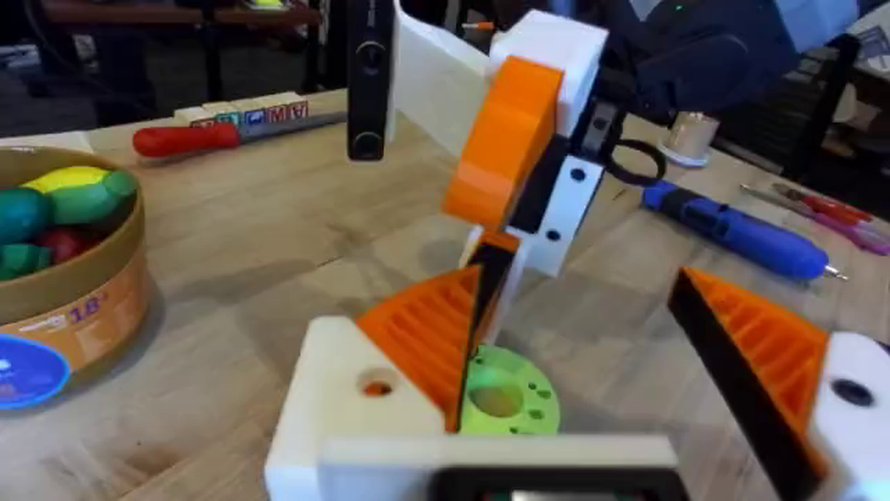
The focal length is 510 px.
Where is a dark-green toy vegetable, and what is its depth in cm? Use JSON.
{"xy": [21, 219], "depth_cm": 27.4}
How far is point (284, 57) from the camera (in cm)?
334.9
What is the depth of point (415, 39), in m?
0.290
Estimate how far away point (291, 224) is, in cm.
47.3
